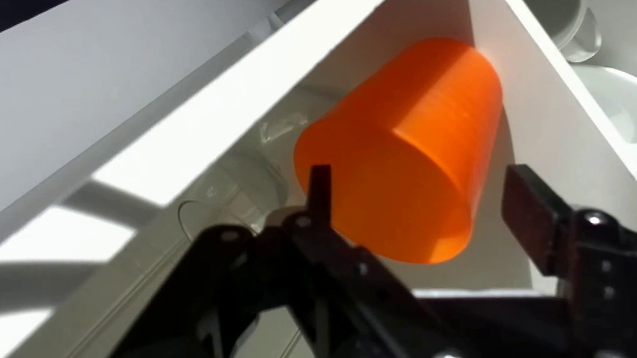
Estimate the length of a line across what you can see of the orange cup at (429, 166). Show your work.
Real span ≈ 6.9 cm
Opposite edges: (361, 83), (474, 221)
Apparent span = √((474 - 361)² + (221 - 83)²) = 178 px
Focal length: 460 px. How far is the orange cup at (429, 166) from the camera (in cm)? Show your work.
Depth = focal length · real span / apparent span = 460 · 6.9 / 178 = 17.8 cm
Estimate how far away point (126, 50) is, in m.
0.425
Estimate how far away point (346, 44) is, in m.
0.241
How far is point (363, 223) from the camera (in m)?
0.192
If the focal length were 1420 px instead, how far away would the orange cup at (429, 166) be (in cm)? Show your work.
Depth = focal length · real span / apparent span = 1420 · 6.9 / 178 = 55.0 cm
